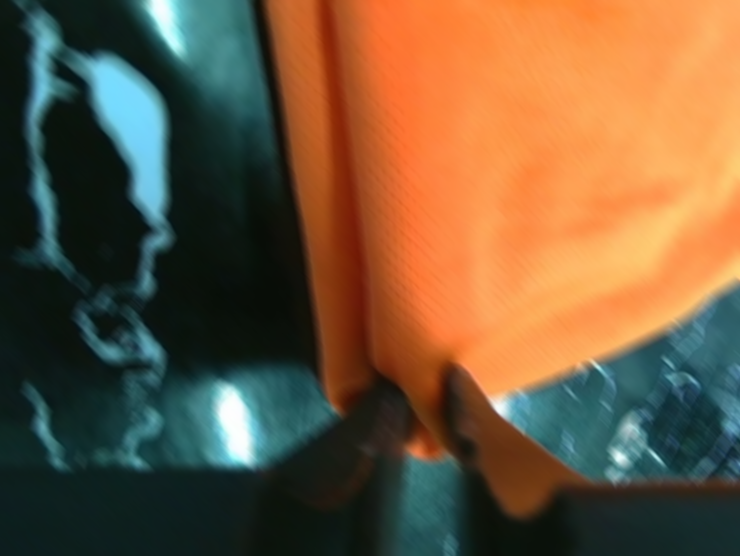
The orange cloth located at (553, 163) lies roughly 0.061 m from the fingertips.
